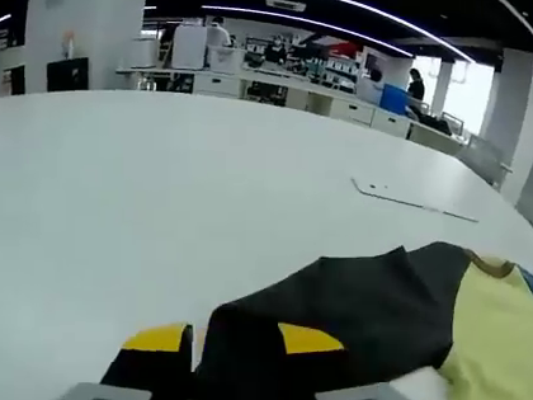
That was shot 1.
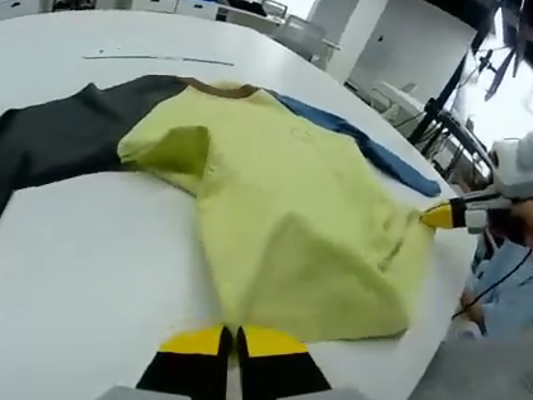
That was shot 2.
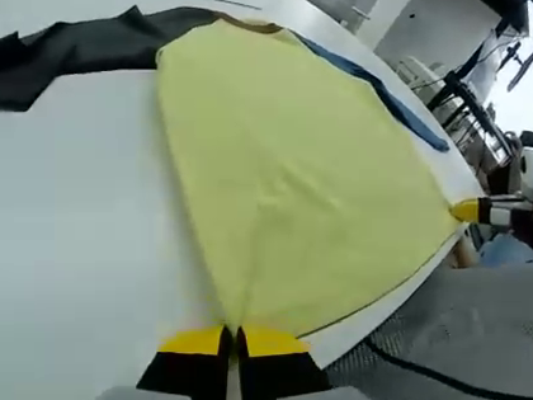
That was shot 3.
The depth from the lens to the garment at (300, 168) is 21 cm.
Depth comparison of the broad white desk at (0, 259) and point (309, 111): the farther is point (309, 111).
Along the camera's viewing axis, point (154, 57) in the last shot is 22 cm out.
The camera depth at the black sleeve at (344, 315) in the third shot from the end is 18 cm.
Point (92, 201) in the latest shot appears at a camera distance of 13 cm.
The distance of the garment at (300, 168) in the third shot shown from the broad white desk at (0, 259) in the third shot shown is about 21 cm.
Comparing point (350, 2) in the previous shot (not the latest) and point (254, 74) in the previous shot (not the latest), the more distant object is point (350, 2) in the previous shot (not the latest).
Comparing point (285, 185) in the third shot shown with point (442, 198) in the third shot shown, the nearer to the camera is point (285, 185) in the third shot shown.
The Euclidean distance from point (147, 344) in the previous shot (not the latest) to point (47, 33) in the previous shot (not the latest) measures 67 cm.
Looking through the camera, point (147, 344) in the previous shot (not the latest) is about 12 cm away.
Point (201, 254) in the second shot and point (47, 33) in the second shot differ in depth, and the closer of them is point (201, 254) in the second shot.
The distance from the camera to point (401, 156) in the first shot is 67 cm.
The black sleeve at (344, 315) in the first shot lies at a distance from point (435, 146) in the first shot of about 323 cm.
